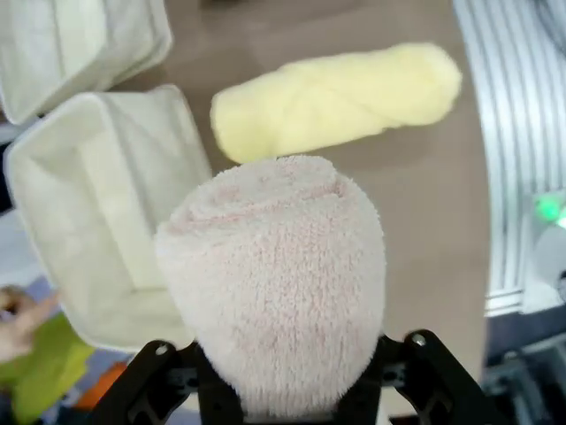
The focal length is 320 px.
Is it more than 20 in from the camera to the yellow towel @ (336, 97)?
no
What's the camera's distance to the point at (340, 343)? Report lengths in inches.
3.4
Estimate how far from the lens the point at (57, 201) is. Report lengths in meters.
0.367
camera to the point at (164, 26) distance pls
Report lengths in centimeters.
31.6
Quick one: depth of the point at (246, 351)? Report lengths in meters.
0.086
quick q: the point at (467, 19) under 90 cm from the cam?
yes
